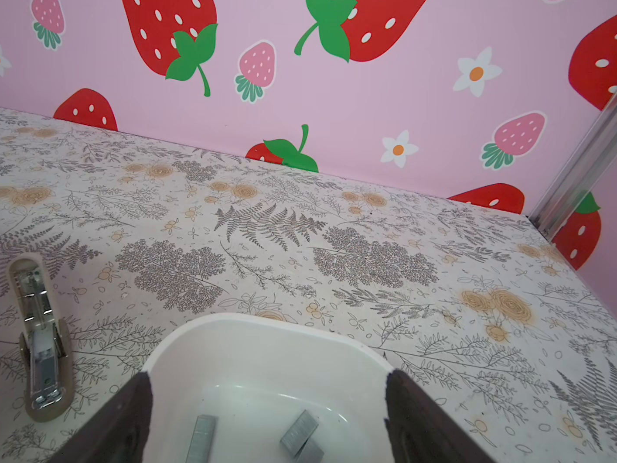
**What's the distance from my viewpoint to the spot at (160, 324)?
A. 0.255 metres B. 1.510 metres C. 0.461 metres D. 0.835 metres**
A

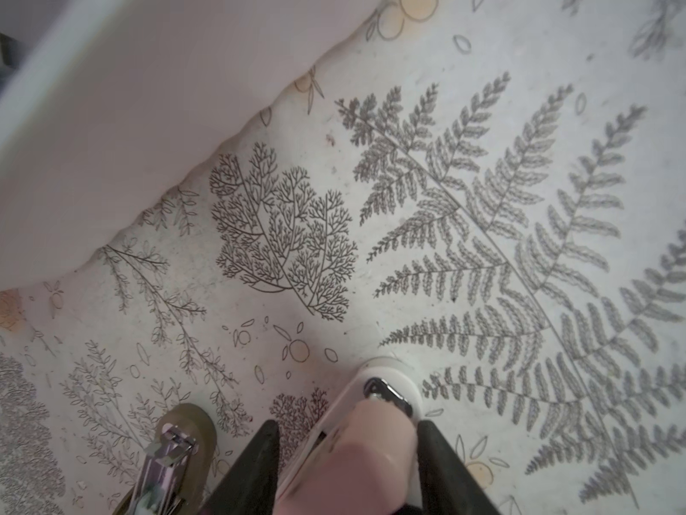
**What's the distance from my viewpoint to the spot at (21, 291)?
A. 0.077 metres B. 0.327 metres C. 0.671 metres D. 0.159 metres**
D

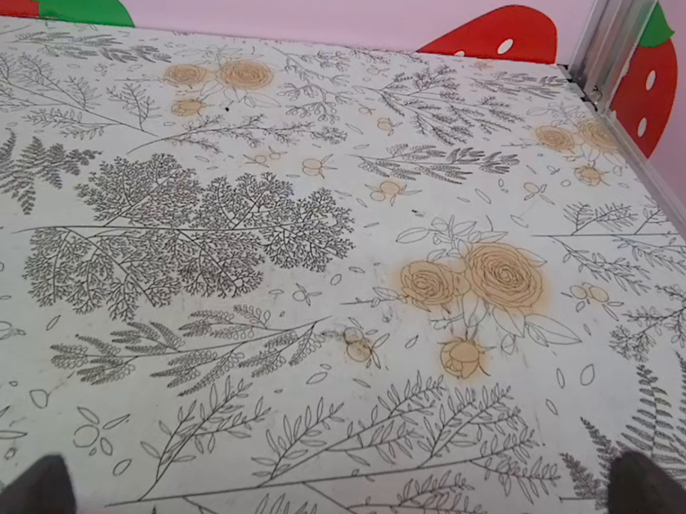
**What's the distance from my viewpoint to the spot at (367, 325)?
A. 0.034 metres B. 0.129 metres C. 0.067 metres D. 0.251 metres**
D

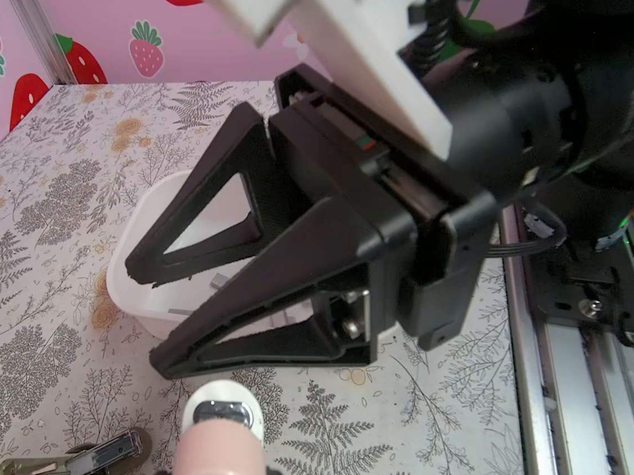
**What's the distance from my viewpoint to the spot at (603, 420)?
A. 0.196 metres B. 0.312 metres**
B

